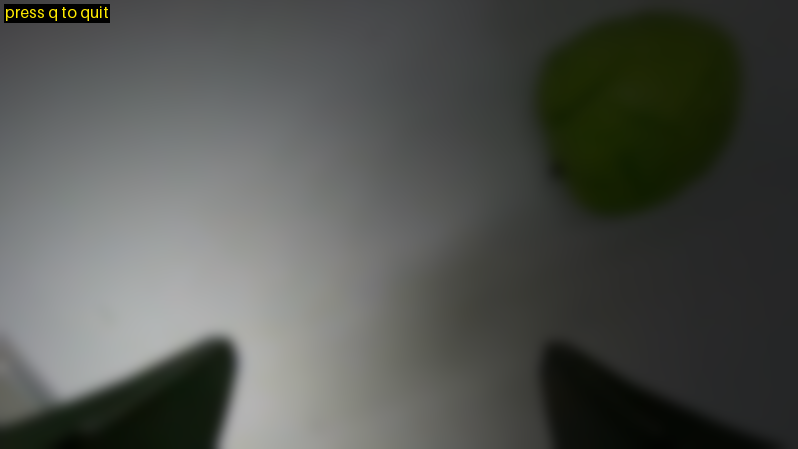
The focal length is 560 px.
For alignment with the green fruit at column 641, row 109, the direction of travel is right.
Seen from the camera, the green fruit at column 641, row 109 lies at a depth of 17.5 centimeters.
